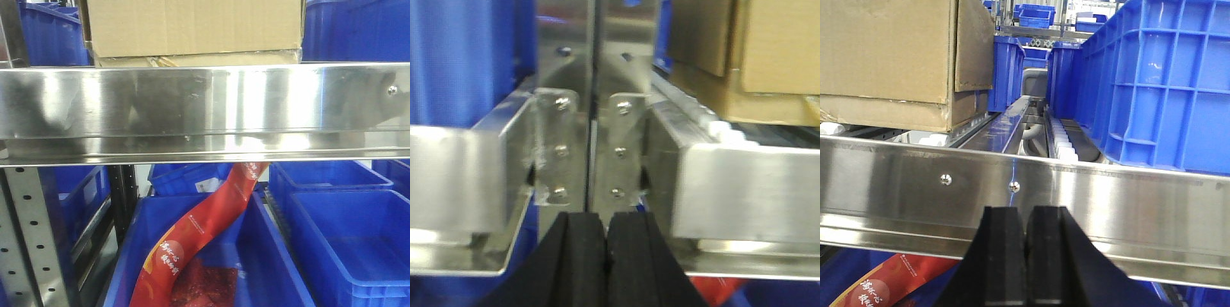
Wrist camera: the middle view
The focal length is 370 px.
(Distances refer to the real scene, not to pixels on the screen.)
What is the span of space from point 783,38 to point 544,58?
0.798 feet

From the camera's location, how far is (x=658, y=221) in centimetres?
28.4

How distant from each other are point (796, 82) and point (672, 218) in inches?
9.58

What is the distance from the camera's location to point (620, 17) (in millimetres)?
311

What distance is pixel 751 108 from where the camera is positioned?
0.419 metres

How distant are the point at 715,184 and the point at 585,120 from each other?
0.148 metres

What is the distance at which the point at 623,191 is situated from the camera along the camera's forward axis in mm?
381

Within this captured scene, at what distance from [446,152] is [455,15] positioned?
9.4cm

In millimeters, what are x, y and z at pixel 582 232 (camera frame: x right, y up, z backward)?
(-8, -20, -96)

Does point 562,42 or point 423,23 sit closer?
point 423,23

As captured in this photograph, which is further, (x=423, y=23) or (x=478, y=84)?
(x=478, y=84)

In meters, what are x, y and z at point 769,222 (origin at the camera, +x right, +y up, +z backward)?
(0.099, -0.044, -0.251)

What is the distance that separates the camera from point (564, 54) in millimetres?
313

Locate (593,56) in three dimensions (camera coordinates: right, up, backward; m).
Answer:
(-0.019, 0.085, -0.325)

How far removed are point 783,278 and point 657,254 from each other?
228 mm

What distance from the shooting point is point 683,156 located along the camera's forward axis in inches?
9.17

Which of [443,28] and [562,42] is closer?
[443,28]

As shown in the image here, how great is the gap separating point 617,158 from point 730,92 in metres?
0.147

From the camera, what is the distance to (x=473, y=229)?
23.0 cm

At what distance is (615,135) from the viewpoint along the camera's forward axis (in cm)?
36.0

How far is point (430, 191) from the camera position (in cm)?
22.4

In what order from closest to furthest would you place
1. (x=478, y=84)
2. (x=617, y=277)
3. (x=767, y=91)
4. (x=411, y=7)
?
1. (x=617, y=277)
2. (x=411, y=7)
3. (x=478, y=84)
4. (x=767, y=91)

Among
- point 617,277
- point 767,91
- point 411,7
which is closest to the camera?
point 617,277
